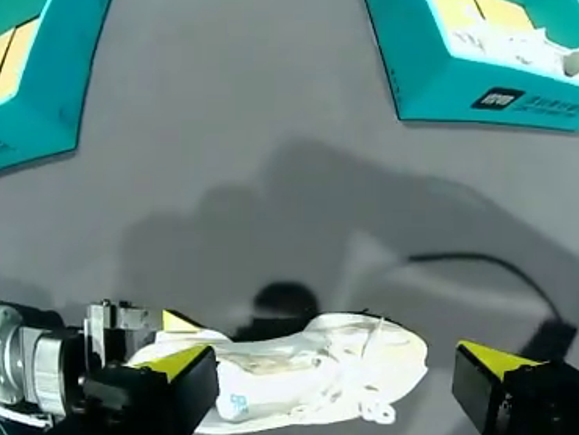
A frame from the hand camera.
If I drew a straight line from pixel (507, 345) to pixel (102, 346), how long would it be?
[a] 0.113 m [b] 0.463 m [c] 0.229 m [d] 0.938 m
b
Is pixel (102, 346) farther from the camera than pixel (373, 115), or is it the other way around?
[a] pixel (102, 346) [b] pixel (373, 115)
b
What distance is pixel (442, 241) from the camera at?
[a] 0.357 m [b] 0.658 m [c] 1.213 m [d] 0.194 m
a
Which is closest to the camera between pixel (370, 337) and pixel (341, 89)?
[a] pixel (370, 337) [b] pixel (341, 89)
a
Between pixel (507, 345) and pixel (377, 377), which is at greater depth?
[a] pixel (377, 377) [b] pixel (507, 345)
b
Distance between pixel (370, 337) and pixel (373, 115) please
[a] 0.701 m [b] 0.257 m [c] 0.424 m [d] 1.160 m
b
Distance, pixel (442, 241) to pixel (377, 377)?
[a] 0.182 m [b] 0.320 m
a
